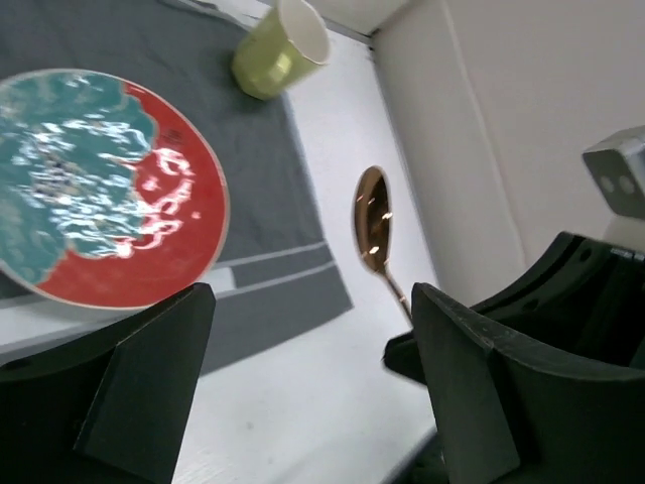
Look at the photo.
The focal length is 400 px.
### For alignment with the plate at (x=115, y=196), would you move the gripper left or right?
left

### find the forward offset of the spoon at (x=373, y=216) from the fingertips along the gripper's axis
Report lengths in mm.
49mm

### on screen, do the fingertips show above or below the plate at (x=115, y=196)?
below

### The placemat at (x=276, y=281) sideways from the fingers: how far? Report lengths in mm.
left 51mm

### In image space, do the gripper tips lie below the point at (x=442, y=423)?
no

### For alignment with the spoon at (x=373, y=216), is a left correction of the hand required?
no

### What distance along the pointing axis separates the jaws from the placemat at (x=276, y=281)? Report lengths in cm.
18.1cm

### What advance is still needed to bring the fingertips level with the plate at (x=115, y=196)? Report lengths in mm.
175mm

